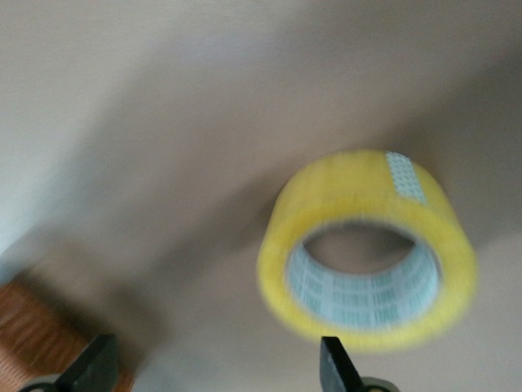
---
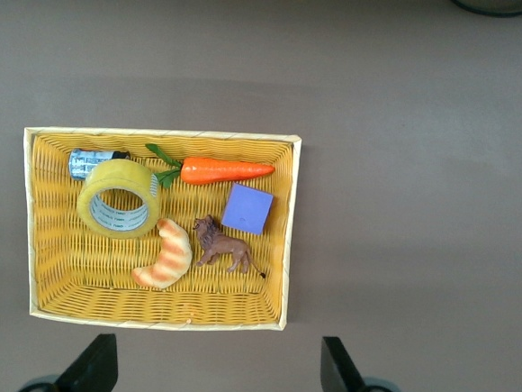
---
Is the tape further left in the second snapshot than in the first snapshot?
yes
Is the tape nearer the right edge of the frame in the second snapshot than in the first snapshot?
no
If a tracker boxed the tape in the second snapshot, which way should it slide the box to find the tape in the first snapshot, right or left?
right
